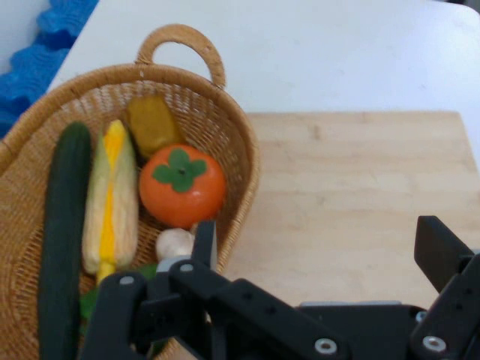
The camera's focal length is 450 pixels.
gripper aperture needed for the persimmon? 8.9 centimetres
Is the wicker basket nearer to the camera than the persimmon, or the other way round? The persimmon
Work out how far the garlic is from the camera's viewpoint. 44.7 centimetres
